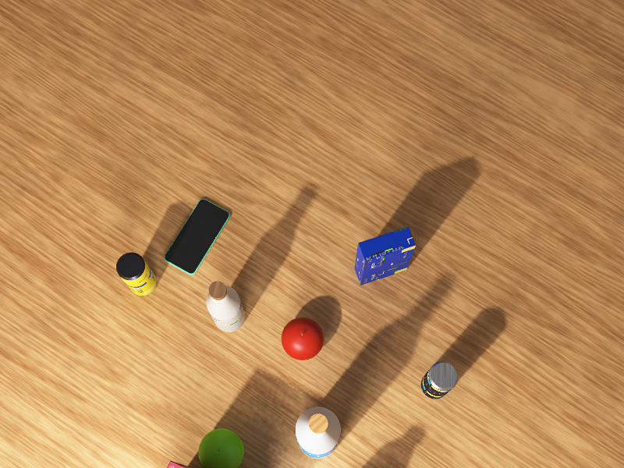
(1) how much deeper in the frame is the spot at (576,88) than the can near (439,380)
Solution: approximately 0.31 metres
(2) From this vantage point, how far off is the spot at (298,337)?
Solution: approximately 1.68 metres
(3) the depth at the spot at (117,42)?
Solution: approximately 1.94 metres
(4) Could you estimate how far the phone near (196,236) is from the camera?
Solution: approximately 1.81 metres
